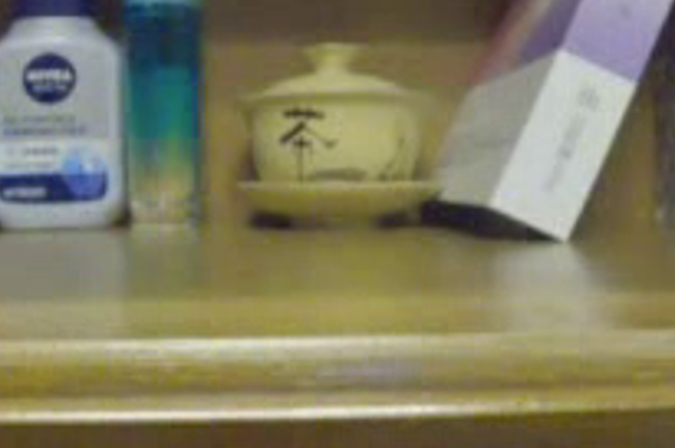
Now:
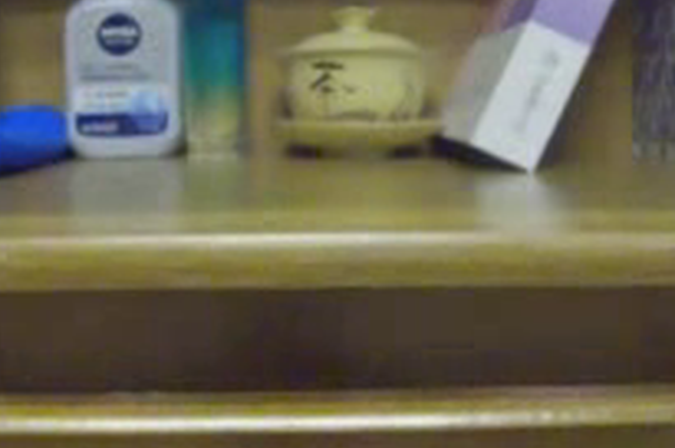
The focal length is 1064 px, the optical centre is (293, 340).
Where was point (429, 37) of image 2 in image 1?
[421, 82]
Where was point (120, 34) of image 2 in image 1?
[50, 78]
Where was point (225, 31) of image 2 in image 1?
[177, 75]
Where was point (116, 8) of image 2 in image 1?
[47, 47]
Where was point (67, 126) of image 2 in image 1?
out of view
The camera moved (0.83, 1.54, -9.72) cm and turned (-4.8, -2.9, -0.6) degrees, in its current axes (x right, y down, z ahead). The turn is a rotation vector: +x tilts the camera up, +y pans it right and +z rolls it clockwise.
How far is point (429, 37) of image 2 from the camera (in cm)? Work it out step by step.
Same point in image 1: (421, 82)
Lens distortion: too large to triangulate
Depth: about 55.3 cm
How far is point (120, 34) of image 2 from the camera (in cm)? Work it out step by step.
Same point in image 1: (50, 78)
Lens distortion: too large to triangulate
Depth: about 52.1 cm
